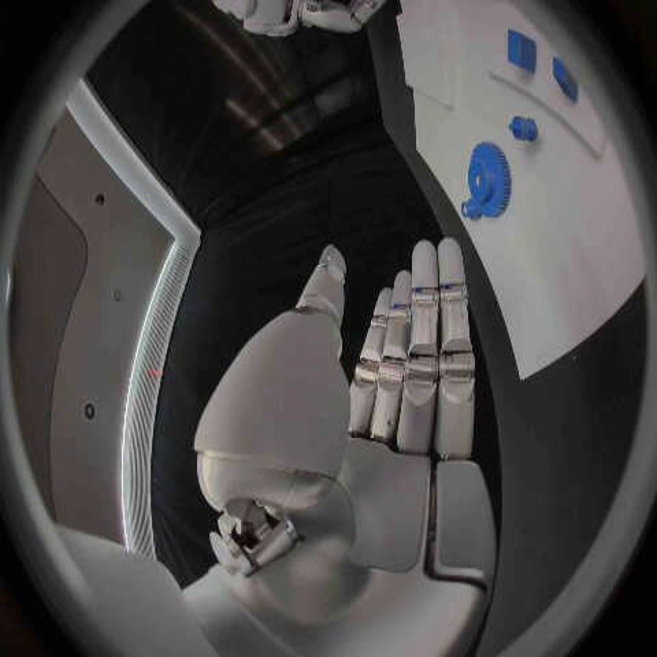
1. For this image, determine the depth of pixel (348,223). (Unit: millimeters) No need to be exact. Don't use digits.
eight hundred seventy-one millimetres
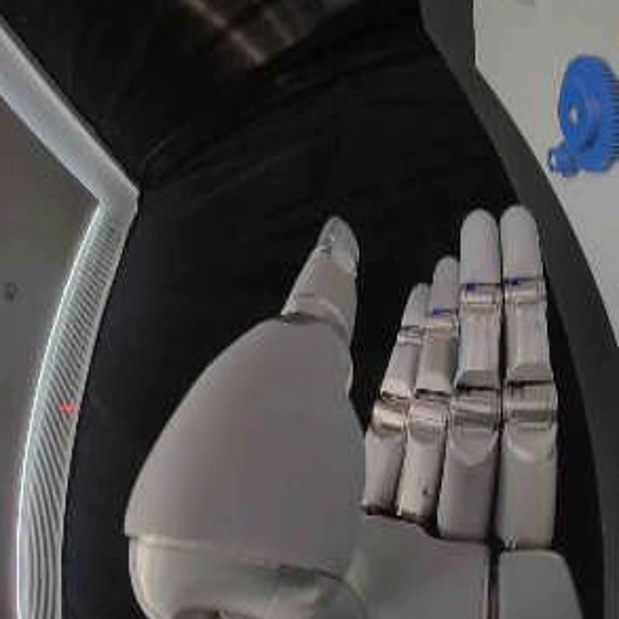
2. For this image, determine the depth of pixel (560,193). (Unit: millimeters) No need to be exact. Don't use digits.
one hundred seventy-three millimetres
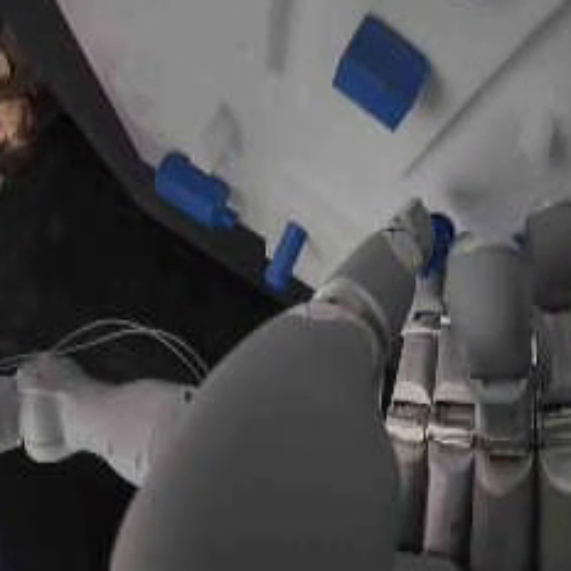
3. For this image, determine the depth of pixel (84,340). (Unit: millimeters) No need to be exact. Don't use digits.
nine hundred twenty-three millimetres
